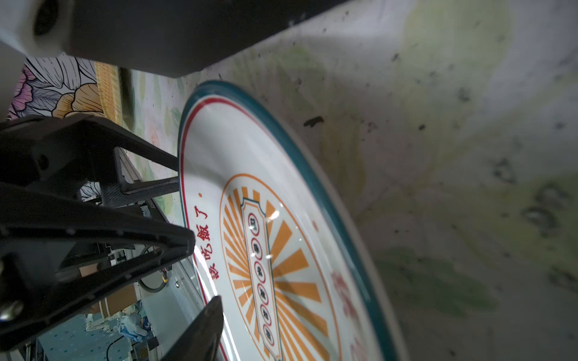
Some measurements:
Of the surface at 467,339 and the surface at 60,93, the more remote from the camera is the surface at 60,93.
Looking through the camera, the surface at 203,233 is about 16.9 cm away.
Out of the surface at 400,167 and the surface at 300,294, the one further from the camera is the surface at 300,294.
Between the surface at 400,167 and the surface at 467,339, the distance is 5.7 cm.
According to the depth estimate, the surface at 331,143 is 8.9 cm from the camera.
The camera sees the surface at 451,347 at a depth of 7.1 cm.
